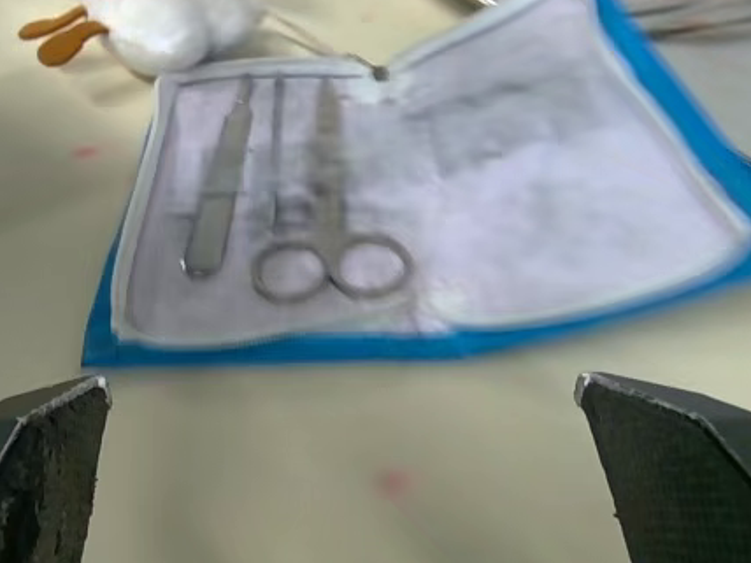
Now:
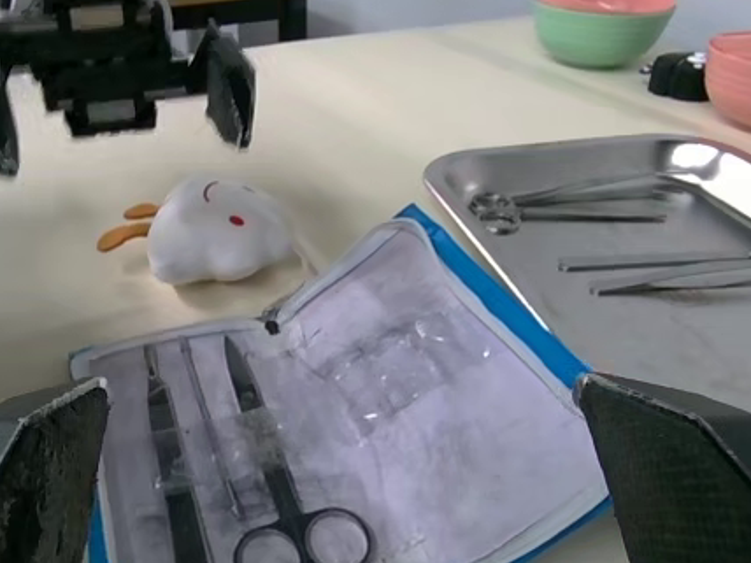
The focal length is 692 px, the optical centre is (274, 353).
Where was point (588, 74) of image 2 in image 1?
out of view
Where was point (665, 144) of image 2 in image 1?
out of view
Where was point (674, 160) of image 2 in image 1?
out of view
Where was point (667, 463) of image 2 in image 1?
on the gripper
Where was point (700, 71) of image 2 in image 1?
out of view
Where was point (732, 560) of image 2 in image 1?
on the gripper
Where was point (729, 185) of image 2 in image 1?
out of view
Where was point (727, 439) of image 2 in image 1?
on the gripper
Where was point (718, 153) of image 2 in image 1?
out of view
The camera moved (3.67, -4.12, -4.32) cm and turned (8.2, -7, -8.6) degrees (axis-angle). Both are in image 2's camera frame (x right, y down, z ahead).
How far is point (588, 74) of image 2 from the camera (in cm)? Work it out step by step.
In image 1: out of view, so can't triangulate
Depth ≈ 64.0 cm
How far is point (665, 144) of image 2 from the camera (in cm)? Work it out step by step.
In image 1: out of view, so can't triangulate
Depth ≈ 44.6 cm
